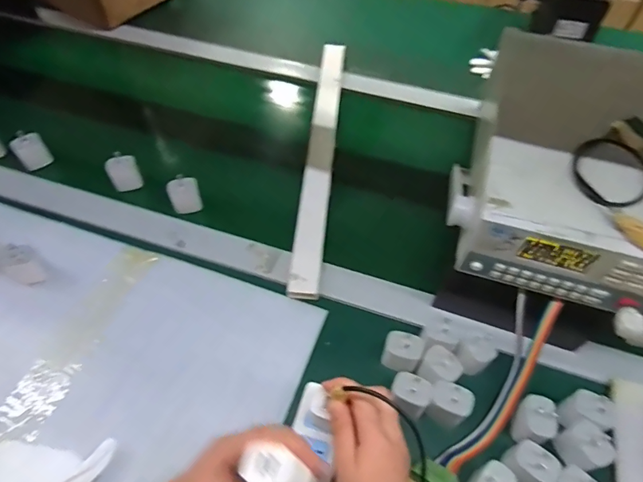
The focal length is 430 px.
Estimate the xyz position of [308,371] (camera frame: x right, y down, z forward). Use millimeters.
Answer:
(-16, 153, 507)

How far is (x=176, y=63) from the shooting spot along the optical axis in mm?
921

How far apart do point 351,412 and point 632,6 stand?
2.207 metres

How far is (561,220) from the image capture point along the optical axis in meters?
0.389

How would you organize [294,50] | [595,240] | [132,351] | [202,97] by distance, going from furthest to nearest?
[294,50]
[202,97]
[132,351]
[595,240]

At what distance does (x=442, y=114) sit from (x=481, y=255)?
1.275 ft

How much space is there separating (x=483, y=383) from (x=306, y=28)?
993 millimetres

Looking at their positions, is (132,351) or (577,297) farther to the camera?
(132,351)

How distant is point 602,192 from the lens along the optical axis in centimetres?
40.7

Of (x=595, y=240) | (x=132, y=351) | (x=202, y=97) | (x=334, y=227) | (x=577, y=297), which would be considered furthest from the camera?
(x=202, y=97)

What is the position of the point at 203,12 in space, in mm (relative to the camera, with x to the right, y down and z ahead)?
(-282, -547, 1035)

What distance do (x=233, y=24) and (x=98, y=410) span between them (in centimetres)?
94.4

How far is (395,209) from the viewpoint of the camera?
0.710 m

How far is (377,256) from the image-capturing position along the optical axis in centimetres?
72.1

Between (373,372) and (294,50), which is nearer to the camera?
(373,372)

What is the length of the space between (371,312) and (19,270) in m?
0.445

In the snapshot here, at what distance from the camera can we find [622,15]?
1.829m

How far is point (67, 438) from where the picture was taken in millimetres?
452

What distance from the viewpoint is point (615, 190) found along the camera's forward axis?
1.344 feet

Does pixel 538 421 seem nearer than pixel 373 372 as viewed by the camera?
Yes

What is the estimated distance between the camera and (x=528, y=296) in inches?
18.32

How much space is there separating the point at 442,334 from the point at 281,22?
94.9 centimetres

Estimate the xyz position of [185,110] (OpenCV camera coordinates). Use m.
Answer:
(-0.316, -0.304, 1.009)
